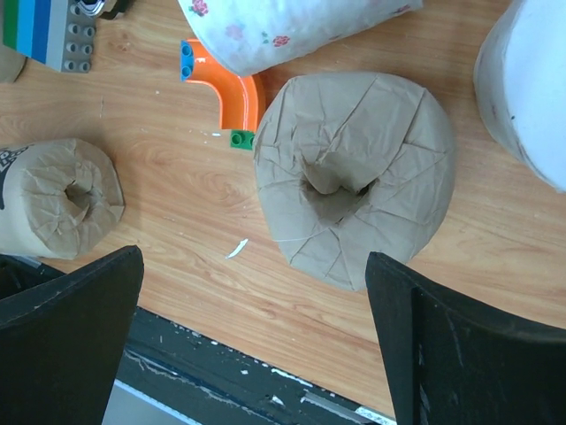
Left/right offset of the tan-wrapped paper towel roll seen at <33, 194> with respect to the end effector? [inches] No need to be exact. Looks like 7 in to the left.
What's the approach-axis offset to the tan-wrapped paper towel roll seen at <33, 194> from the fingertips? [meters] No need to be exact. Estimated 0.12 m.
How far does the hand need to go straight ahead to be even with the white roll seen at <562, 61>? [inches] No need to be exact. 2 in along the approach axis.
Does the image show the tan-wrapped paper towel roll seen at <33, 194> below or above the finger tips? The tan-wrapped paper towel roll seen at <33, 194> appears above the finger tips in the image.
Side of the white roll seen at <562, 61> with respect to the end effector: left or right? I'd say right.
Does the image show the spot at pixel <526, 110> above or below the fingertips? In the image, the spot at pixel <526, 110> is above the fingertips.
